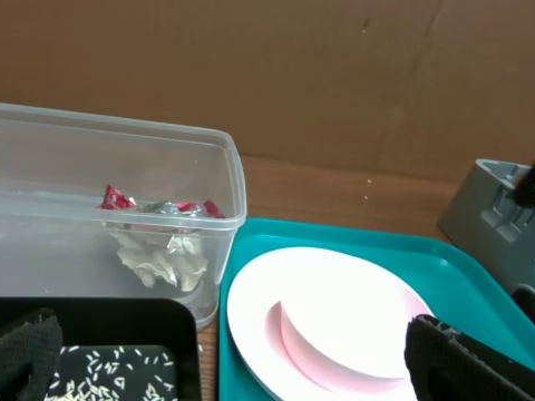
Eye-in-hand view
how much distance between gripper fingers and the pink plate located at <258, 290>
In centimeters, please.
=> 22.0
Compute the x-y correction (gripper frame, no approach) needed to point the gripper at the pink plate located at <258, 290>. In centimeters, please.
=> 2.0 to the right and 13.2 down
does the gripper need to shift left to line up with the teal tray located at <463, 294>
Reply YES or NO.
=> NO
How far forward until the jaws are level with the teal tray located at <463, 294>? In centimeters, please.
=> 23.5
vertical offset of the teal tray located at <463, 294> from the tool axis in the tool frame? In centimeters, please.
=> 18.9 down
